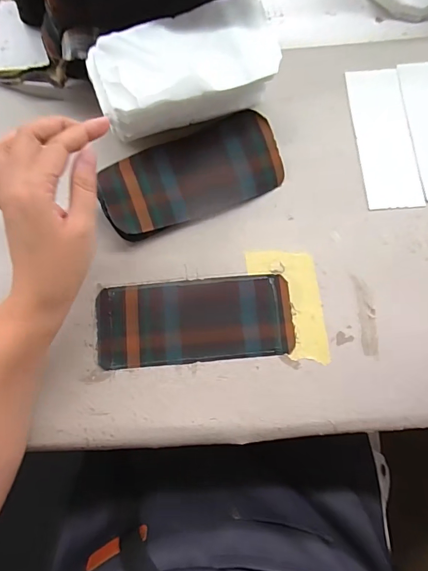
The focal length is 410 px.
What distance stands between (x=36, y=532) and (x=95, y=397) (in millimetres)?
230

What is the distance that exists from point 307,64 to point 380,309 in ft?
0.829

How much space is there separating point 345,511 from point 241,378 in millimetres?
222

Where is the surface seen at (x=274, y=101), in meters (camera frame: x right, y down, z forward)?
(0.058, -0.178, 0.406)

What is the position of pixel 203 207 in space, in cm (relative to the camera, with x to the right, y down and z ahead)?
(-1.1, -7.2, 37.9)

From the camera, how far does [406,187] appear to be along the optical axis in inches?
15.60

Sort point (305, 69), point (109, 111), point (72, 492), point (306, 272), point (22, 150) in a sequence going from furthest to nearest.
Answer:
point (72, 492) → point (305, 69) → point (306, 272) → point (109, 111) → point (22, 150)

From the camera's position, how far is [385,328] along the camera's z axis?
1.182ft

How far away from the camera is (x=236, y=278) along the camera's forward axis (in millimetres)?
365

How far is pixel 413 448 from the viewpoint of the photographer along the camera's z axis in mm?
707

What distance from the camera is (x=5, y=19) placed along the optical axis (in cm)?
42.2

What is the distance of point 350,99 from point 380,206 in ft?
0.378

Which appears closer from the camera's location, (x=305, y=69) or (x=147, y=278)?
(x=147, y=278)

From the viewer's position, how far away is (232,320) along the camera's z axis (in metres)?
0.354

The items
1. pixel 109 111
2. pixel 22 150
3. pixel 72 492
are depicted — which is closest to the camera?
pixel 22 150

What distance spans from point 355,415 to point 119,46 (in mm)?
354

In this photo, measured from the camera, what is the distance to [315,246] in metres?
0.378

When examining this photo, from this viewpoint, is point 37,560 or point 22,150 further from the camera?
point 37,560

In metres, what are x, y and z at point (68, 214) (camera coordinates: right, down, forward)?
(-0.103, -0.050, 0.285)

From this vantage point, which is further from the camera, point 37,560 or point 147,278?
point 37,560

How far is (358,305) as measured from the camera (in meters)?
0.367

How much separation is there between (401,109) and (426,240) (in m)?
0.136

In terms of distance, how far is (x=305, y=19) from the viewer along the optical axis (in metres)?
0.439
